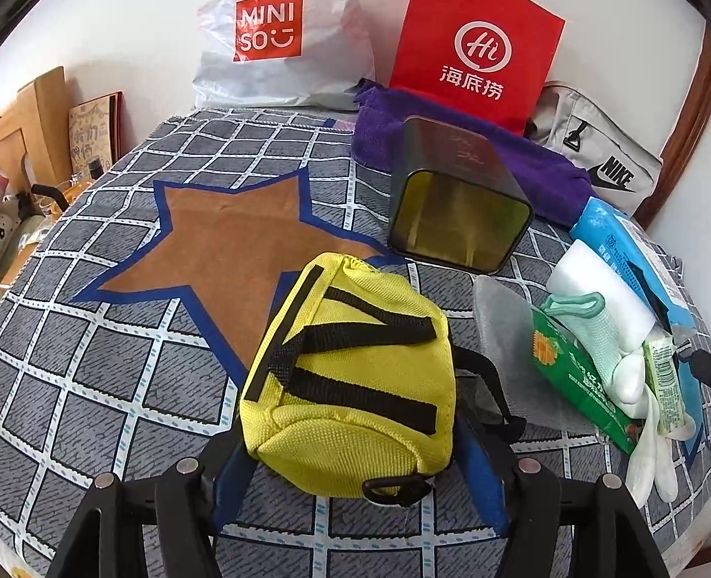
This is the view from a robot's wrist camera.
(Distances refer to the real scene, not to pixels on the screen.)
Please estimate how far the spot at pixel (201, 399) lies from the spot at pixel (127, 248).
4.6 inches

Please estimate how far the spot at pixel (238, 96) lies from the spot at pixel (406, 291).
15.0 inches

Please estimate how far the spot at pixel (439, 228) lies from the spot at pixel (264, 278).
4.1 inches

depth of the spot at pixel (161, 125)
11.1 inches

